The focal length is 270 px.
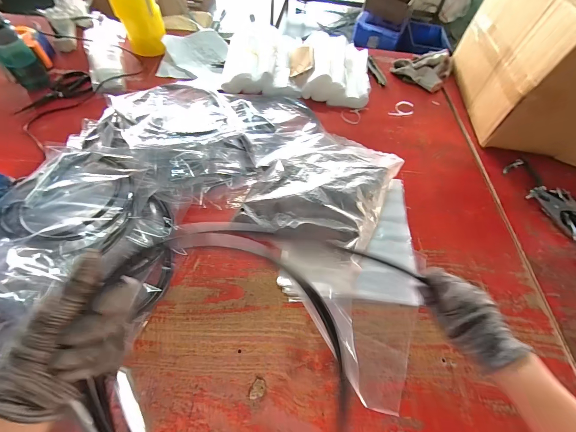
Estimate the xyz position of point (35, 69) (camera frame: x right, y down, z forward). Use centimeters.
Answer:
(-64.4, -37.5, 68.8)

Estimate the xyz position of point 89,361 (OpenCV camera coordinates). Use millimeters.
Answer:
(-160, 118, 218)

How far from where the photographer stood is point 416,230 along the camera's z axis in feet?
1.986

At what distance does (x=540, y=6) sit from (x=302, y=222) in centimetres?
74.5

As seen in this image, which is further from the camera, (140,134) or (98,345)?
(140,134)

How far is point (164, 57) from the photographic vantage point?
83.4cm

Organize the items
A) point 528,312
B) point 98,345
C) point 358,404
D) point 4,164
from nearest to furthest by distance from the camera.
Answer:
point 98,345
point 358,404
point 528,312
point 4,164

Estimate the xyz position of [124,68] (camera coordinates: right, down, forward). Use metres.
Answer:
(-0.466, -0.420, 0.769)

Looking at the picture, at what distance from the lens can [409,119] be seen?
0.793 m

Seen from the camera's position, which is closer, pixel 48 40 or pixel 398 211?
pixel 398 211

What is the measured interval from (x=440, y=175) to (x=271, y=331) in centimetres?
56.6

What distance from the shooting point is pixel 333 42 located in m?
0.867

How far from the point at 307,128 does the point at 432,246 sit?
0.414m

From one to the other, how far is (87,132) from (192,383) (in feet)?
1.933

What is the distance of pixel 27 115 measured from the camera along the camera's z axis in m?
0.675

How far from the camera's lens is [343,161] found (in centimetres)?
62.5

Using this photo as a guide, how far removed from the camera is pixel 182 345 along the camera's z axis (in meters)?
0.444

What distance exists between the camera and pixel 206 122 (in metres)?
0.616

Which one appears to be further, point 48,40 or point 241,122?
point 48,40

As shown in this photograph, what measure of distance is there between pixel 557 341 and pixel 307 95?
0.780m

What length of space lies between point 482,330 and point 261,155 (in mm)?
508

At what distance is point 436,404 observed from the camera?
42.6 centimetres

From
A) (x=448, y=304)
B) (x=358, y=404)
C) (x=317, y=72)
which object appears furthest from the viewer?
(x=317, y=72)
